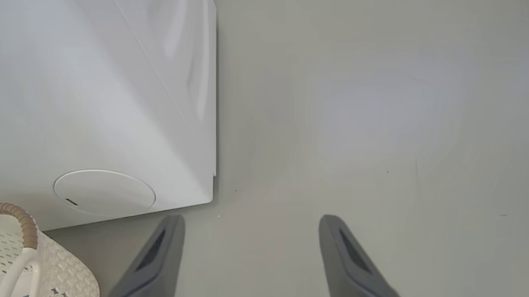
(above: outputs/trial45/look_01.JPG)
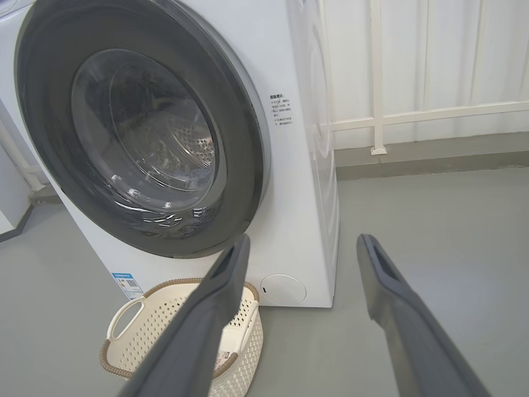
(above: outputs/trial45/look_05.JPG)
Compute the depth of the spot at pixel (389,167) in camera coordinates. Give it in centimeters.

roughly 114.1 centimetres

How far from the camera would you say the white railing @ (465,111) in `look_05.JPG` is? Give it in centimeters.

roughly 104.9 centimetres

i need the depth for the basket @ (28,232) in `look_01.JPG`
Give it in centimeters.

roughly 28.0 centimetres

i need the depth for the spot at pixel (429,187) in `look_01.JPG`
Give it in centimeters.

roughly 37.7 centimetres

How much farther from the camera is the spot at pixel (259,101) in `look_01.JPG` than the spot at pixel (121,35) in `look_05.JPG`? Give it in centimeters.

10.7 centimetres

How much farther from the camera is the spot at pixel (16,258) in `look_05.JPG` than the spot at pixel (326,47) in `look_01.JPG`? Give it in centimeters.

73.9 centimetres

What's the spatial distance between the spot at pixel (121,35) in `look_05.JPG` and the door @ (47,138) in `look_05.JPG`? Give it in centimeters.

roughly 27.2 centimetres

